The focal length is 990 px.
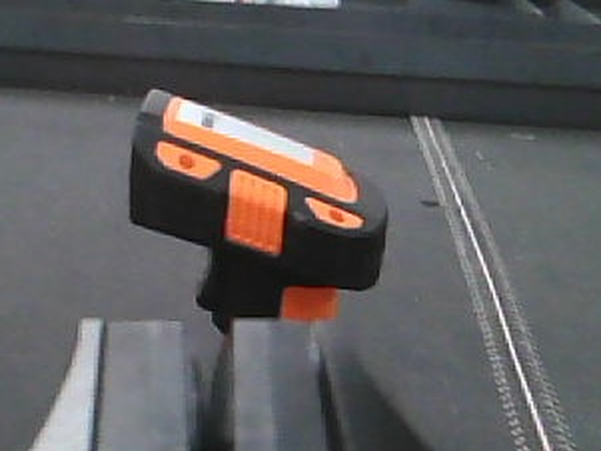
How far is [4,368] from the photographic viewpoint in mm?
527

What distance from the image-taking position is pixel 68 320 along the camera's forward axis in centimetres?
57.8

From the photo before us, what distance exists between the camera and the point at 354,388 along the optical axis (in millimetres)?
102

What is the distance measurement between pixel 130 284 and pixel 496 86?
0.474 metres

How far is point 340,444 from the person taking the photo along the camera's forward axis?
9.3 cm

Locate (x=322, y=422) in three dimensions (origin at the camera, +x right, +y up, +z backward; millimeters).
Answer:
(2, -18, -96)

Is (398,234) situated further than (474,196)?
No

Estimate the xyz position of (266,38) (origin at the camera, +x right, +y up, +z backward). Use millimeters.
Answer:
(-32, 180, -940)

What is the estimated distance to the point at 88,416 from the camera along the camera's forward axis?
0.320 feet

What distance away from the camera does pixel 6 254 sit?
2.100 feet

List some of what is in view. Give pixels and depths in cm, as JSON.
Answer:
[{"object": "pistol-shaped scanner gun", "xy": [258, 202], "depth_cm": 34.7}]

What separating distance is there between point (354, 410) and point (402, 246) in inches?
23.90

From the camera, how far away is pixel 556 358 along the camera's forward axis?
1.938ft

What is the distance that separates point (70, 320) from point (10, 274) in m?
0.066

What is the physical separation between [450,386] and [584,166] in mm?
382

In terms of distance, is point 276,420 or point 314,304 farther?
point 314,304

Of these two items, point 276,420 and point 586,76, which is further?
point 586,76

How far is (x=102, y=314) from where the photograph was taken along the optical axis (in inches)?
23.17
